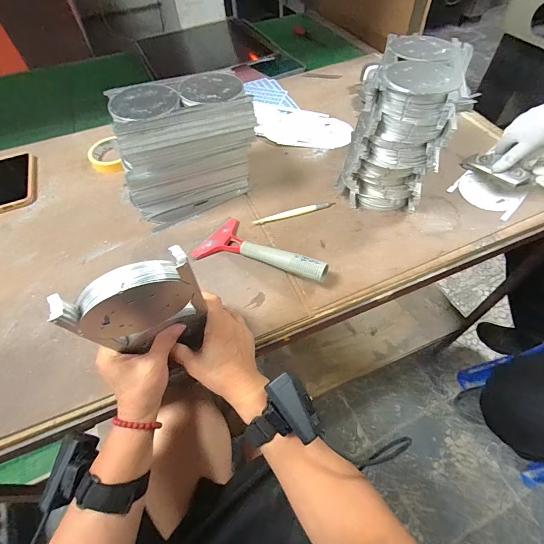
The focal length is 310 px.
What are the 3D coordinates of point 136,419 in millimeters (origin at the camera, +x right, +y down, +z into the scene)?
(-145, 158, 335)

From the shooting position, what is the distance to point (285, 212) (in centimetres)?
54.4

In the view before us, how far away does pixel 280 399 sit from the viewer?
12.63 inches

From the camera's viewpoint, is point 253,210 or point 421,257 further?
point 253,210

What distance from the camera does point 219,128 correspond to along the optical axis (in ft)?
1.520

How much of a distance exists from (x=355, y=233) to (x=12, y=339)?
0.529 meters

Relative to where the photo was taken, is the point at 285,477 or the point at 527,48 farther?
the point at 527,48

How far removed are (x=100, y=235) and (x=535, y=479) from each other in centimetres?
129.3

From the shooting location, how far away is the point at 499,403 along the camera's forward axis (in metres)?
0.600

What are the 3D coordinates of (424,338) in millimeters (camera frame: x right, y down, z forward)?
(458, 201, 937)

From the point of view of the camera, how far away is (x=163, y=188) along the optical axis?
1.677 feet

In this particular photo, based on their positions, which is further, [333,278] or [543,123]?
[543,123]

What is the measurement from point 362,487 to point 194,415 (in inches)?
9.79

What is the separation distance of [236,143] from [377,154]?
21.8 cm

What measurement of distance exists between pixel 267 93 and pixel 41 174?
525 millimetres

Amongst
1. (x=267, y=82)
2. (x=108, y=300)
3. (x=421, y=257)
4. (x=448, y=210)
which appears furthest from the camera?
(x=267, y=82)

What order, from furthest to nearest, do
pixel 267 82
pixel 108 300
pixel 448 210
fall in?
pixel 267 82, pixel 448 210, pixel 108 300

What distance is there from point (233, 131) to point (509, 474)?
121.9 centimetres

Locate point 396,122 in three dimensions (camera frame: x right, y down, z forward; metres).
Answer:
(0.169, -0.203, 0.422)

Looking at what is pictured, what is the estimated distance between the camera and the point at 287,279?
18.50 inches

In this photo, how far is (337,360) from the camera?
91.2 centimetres

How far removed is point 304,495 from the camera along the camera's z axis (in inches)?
12.68

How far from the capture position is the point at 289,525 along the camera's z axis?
16.36 inches
